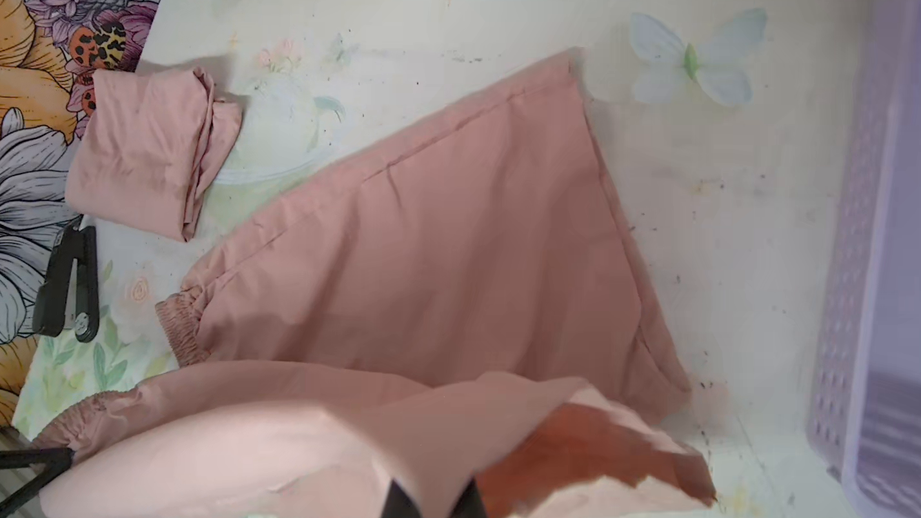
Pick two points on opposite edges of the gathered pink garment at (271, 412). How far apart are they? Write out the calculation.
Physical span ≈ 53.2 cm
Opposite edges: (41, 497), (646, 275)
Span in pixels = √((646 − 41)² + (497 − 275)²) = 644 px
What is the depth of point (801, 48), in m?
0.339
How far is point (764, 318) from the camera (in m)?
0.312
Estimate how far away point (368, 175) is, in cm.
47.2
